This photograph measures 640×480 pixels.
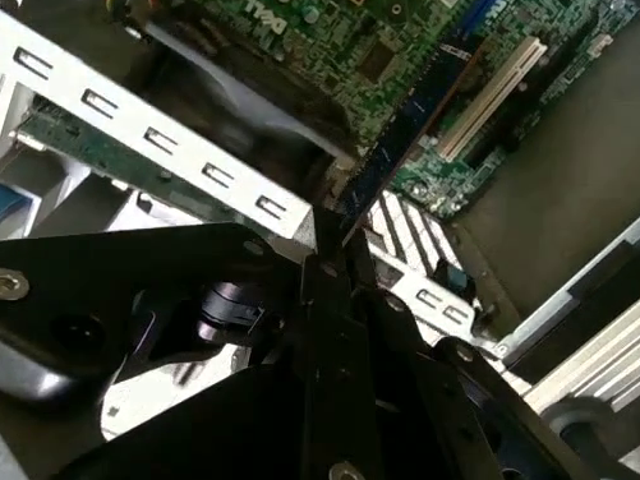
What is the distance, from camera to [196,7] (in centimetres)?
23.8

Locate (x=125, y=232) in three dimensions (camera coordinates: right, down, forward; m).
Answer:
(-0.036, -0.001, 0.093)

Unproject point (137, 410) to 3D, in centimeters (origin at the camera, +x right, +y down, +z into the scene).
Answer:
(-17.0, 15.8, 45.9)

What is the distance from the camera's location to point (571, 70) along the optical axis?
0.321 m

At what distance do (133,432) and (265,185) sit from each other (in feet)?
0.409

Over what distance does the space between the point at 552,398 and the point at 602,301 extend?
12.14 inches

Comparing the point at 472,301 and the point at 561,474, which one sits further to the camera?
the point at 472,301

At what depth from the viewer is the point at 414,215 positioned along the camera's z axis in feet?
1.125

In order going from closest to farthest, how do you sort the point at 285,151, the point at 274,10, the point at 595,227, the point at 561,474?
the point at 561,474, the point at 285,151, the point at 595,227, the point at 274,10

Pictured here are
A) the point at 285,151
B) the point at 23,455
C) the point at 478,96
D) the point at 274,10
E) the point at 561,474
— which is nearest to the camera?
the point at 23,455

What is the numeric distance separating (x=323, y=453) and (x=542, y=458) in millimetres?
49

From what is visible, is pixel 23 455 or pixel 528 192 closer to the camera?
pixel 23 455

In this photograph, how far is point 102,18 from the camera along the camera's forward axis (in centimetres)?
22.9

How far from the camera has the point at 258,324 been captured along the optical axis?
0.107 meters

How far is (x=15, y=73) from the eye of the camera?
0.159 metres

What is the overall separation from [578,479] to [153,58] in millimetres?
176

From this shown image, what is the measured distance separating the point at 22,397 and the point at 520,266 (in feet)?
0.885

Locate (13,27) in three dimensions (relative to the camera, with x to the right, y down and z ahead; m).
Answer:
(-0.093, -0.065, 0.153)

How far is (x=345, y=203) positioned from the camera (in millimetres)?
156

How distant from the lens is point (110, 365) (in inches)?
2.65

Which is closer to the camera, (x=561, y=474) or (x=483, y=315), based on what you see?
(x=561, y=474)

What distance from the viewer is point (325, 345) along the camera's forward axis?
0.086 m

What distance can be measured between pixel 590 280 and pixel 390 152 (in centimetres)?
12.4
